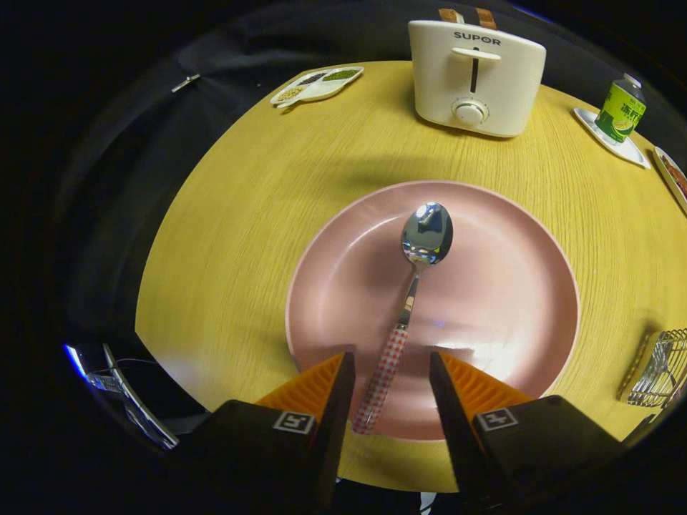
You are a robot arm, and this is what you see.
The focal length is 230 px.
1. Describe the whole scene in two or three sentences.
A pink plate holding a metal spoon with a checkered handle sits on a yellowish wooden table, with the dark and orange fingers of a gripper in front of it. Behind the plate are a white toaster, a divided white dish with small portions of food, and a green-labelled bottle on a small white plate. A metal wire rack stands at the right, and the surroundings are dark.
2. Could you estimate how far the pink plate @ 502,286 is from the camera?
approx. 0.134m
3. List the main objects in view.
Plate, spoon, toaster, bottle, divided dish, wire rack, table, gripper
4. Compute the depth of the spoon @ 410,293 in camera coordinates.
approx. 0.147m
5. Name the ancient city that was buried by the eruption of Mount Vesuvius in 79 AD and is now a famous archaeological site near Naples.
The city was Pompeii.
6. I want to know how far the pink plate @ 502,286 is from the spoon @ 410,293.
approx. 0.066m
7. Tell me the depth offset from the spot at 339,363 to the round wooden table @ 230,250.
approx. 0.101m
